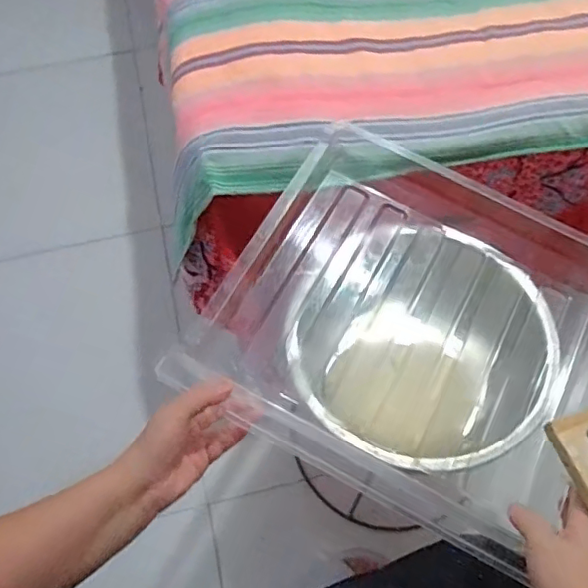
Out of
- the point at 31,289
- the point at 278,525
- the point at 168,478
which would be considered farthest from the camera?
the point at 31,289

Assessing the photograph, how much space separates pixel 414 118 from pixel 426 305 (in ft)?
0.80

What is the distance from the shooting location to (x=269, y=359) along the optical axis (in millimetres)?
576

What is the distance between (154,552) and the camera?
0.87 meters

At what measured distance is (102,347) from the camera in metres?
1.34

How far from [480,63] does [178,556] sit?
33.25 inches

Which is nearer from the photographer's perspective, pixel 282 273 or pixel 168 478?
pixel 168 478

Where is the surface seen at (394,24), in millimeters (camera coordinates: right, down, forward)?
(133, -355, 755)

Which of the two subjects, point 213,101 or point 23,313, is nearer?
point 213,101

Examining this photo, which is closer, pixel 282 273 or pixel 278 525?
pixel 282 273

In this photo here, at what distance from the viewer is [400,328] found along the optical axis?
59.7cm

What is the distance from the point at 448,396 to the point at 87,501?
35.3 centimetres

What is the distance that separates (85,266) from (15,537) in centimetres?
98.2

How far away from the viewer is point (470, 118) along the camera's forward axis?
0.69 meters

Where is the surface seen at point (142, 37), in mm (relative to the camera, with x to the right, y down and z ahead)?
(-404, -681, 1527)

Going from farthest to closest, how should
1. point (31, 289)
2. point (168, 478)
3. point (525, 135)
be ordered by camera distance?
point (31, 289), point (525, 135), point (168, 478)

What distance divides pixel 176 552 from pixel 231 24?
78.4 centimetres

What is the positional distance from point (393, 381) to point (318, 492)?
0.43 meters

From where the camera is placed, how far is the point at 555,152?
2.377 ft

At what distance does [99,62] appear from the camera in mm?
1452

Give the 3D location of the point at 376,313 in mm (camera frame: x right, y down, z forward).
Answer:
(89, 22, 604)

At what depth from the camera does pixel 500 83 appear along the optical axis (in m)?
0.71

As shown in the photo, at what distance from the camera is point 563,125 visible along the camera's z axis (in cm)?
68.9
